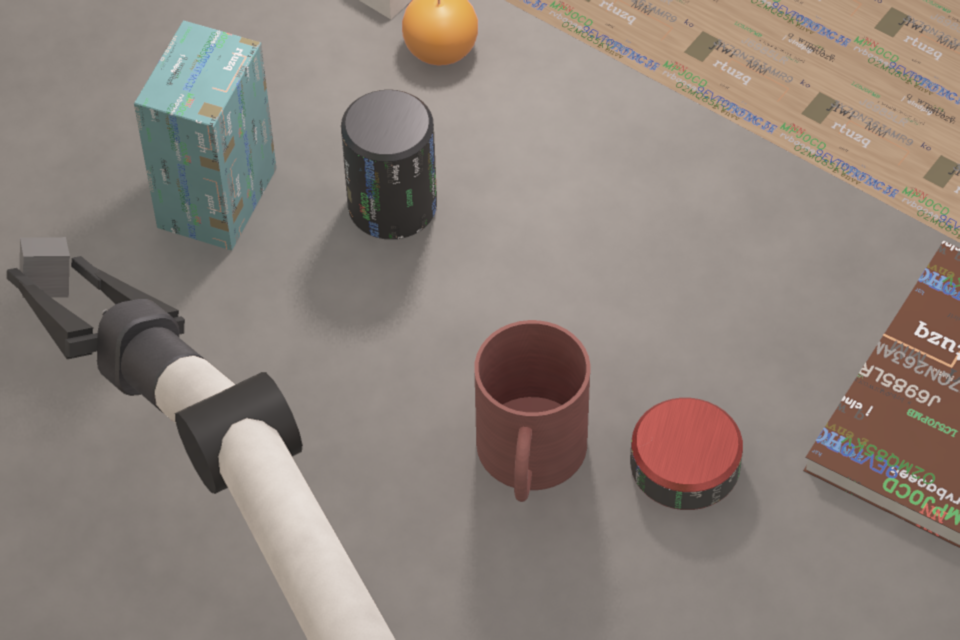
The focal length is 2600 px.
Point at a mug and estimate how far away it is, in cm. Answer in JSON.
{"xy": [532, 384], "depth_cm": 202.0}
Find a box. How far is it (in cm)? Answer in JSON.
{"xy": [206, 134], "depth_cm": 200.7}
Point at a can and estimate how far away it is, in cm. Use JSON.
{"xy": [389, 164], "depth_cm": 204.6}
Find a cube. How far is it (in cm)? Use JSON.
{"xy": [46, 264], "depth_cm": 182.6}
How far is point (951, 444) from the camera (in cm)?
198.5
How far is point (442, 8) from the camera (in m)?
2.20
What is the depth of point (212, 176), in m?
2.05
